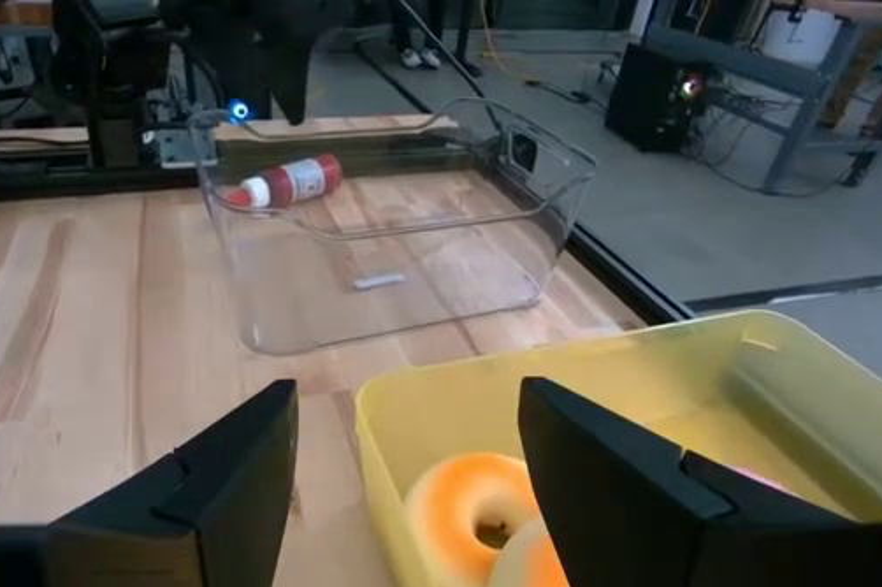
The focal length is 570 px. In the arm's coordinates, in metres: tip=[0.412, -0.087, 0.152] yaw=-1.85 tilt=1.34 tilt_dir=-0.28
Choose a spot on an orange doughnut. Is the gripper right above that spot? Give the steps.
Orange doughnut: pixel (477, 517)
Spot straight below the gripper: below the picture
Error right in the picture ~ 0.038 m
Error up in the picture ~ 0.077 m
Picture right, in the arm's axes = (cos(yaw), sin(yaw)) = (cos(-1.85), sin(-1.85)) = (-0.276, -0.961)
Picture up, in the arm's axes = (-sin(yaw), cos(yaw)) = (0.961, -0.276)
Move = error right * picture right + error up * picture up = 0.038 * (-0.276, -0.961) + 0.077 * (0.961, -0.276) = (0.064, -0.058) m
New position = tip + move = (0.412, -0.087) + (0.064, -0.058) = (0.476, -0.145) m
Distance to move = sqrt(0.064**2 + (-0.058)**2) = 0.086 m
Lined up (within 0.02 m)? 0.086 >= 0.02, so no
